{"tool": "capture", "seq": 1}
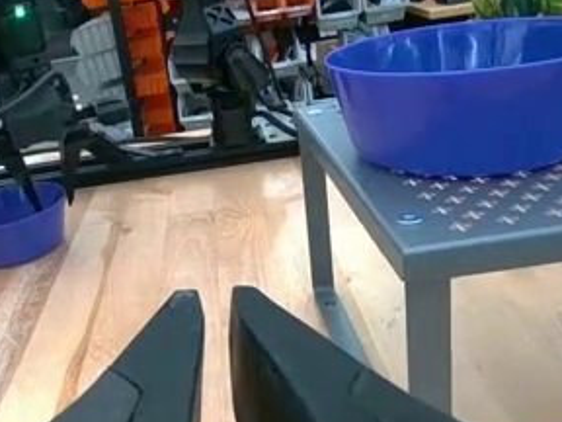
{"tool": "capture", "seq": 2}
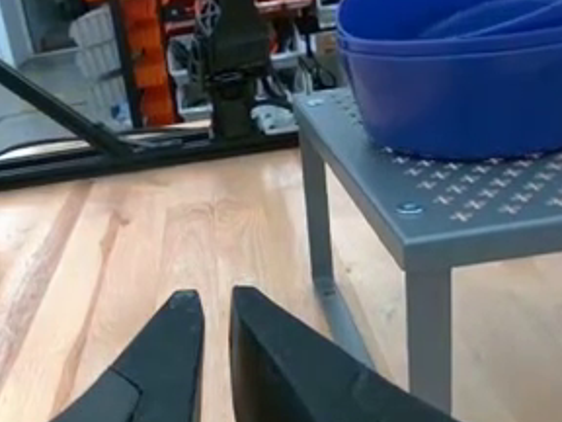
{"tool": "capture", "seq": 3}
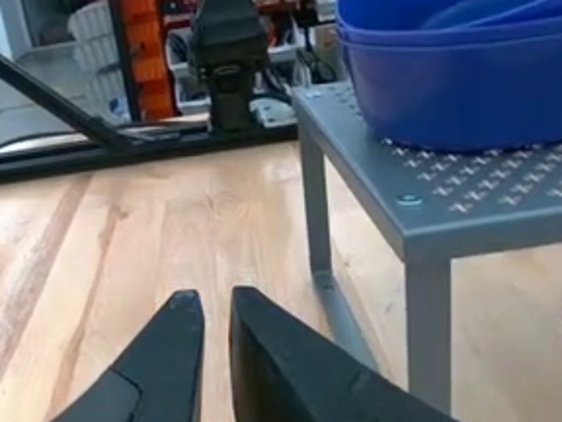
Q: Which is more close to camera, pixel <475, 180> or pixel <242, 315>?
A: pixel <242, 315>
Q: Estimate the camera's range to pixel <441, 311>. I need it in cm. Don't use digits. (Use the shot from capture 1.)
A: twenty-three centimetres
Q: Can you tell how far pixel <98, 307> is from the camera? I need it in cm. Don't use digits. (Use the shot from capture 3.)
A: forty-six centimetres
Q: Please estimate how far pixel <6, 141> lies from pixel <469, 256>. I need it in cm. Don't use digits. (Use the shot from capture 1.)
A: forty-six centimetres
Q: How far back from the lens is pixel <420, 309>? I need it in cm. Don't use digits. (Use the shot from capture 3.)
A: twenty-three centimetres
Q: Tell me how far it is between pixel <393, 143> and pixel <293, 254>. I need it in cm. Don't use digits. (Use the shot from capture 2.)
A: twenty-four centimetres
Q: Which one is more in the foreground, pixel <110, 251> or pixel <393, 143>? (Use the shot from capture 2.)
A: pixel <393, 143>
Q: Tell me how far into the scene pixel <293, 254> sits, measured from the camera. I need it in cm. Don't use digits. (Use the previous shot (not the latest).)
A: fifty-one centimetres
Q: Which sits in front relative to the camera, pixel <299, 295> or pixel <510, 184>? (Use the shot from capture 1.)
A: pixel <510, 184>
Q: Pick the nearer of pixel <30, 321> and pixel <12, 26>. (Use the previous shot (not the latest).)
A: pixel <30, 321>
